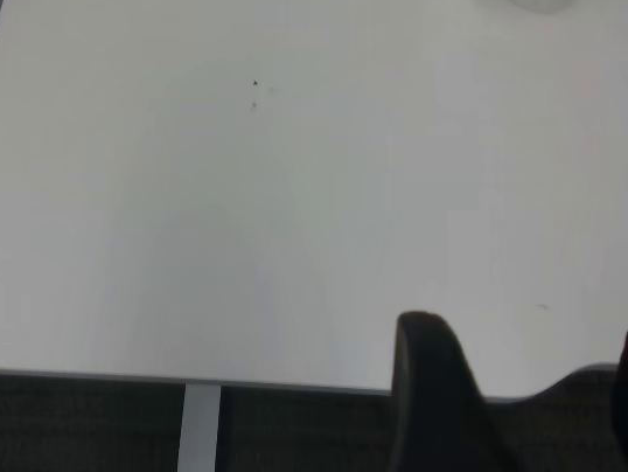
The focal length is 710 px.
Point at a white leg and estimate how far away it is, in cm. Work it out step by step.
Position in the image: (199, 437)
Endpoints: (181, 427), (216, 430)
Apparent span = √((216 - 181)² + (430 - 427)²) = 35 px
True span ≈ 5.7 cm
Distance from the camera = focal length × true span / apparent span = 710 × 5.7 / 35 = 115.6 cm
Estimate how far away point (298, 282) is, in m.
0.495
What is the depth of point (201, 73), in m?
0.572
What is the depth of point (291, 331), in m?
0.481
